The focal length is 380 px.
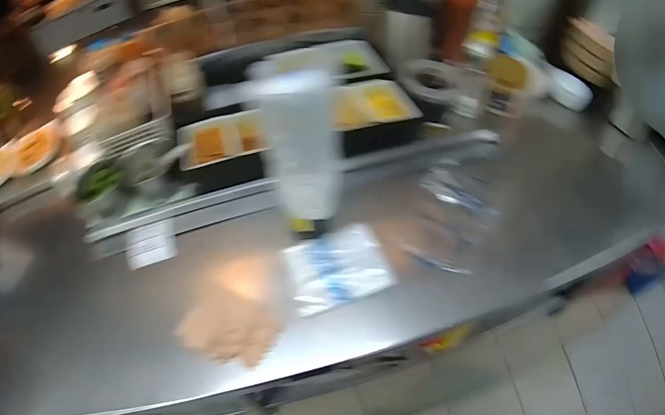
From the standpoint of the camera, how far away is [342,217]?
0.684 m

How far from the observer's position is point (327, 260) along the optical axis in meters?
0.634

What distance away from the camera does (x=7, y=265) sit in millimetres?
715

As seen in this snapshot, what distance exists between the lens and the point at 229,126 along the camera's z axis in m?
0.728

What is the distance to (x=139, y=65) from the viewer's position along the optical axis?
0.712 m

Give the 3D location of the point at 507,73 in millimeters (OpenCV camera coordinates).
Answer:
(426, -328, 807)

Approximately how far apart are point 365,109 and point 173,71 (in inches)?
15.76

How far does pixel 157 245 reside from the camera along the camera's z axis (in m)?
0.657

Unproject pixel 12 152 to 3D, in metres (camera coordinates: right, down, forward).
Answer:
(-0.876, -0.196, 0.782)

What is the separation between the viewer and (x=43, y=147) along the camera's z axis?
0.792m

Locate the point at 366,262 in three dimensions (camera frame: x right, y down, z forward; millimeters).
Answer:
(58, 91, 632)

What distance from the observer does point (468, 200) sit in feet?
2.422

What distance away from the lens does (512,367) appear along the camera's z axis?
1267 mm
